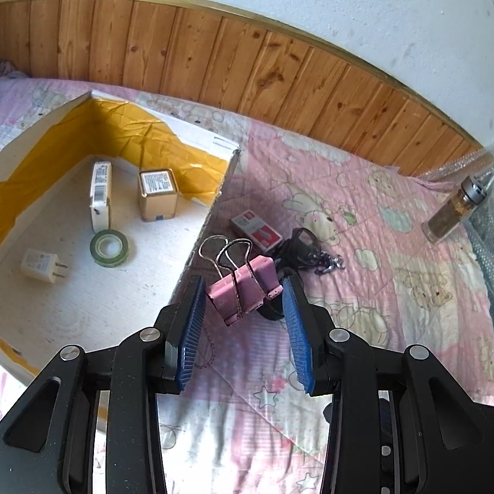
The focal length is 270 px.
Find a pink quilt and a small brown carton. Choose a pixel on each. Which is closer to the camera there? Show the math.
Pink quilt: at (401, 238), depth ≈ 50.3 cm
Small brown carton: at (158, 194), depth ≈ 31.7 cm
Compare the depths: 31.7 < 50.3
Answer: small brown carton
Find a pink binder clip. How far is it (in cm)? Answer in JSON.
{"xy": [242, 289], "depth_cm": 12.5}
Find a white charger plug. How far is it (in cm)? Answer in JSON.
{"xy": [41, 267], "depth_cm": 23.5}
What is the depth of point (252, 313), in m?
0.31
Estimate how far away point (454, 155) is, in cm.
63.7
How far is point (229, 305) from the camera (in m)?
0.12
